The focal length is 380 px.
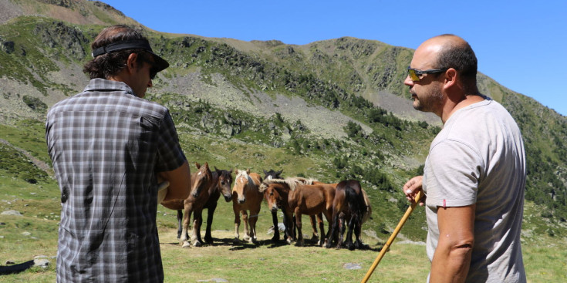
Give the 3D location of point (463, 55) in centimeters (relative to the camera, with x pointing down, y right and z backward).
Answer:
(-58, 121, -259)

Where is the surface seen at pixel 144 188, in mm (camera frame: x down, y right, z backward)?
(322, -951, -2637)

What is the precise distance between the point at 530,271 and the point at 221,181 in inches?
441

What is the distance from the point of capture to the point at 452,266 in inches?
91.8

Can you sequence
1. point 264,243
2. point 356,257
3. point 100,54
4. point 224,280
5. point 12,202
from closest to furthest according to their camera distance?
point 100,54, point 224,280, point 356,257, point 264,243, point 12,202

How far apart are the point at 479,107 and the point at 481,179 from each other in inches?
20.3

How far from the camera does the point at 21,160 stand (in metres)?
51.5

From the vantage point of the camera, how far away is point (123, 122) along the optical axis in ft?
8.43

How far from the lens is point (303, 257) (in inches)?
539

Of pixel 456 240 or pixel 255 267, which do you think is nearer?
pixel 456 240

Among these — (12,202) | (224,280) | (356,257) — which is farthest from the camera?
(12,202)

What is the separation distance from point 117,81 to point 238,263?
1060cm

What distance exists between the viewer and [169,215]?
113 ft

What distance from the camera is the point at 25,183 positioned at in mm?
40656

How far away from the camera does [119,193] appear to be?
253 centimetres

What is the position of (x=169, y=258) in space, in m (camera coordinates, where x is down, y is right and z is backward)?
(3.88, -3.78, -12.73)

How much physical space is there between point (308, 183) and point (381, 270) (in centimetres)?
629

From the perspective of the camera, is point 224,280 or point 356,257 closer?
point 224,280

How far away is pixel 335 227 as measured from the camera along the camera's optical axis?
1582cm

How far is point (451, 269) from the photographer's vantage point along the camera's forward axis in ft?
7.66

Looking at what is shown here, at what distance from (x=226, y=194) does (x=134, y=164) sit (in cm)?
1342

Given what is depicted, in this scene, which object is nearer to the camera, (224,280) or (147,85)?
(147,85)

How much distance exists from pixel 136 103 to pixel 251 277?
9050 mm
